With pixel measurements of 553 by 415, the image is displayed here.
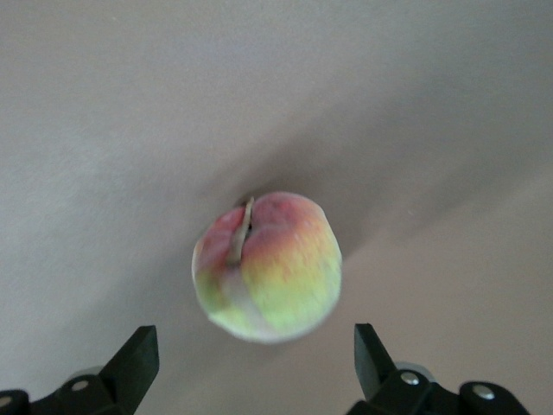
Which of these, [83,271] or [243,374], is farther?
[243,374]

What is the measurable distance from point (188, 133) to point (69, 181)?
0.077 meters

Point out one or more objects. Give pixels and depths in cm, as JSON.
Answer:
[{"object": "peach", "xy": [267, 267], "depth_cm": 14.7}]

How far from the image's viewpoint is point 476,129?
7.76 inches

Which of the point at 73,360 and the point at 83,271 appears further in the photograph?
the point at 73,360

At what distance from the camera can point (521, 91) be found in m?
0.191

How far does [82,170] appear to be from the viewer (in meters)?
0.193

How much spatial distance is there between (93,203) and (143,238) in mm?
36

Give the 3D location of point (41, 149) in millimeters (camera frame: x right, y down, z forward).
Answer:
(-133, -34, 187)

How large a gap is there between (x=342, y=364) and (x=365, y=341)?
140 millimetres

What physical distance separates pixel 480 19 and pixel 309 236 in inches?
5.86

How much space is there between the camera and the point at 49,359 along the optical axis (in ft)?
0.784

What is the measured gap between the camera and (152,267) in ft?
0.709

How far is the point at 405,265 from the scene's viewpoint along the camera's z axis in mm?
226

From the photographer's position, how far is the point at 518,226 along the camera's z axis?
22.1 centimetres

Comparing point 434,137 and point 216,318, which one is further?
point 434,137

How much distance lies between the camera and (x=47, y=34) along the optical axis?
169 mm

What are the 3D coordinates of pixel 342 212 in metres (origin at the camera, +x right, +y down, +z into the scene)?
(0.040, 0.002, 0.211)
